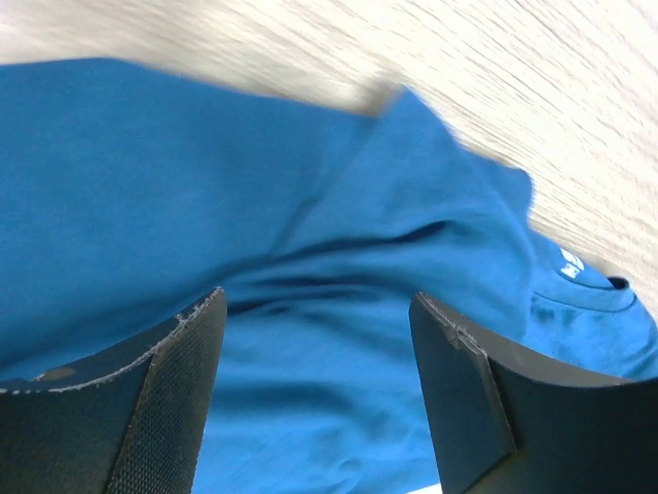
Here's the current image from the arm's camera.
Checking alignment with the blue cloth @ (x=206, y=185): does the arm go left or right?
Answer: Left, as far as I can tell.
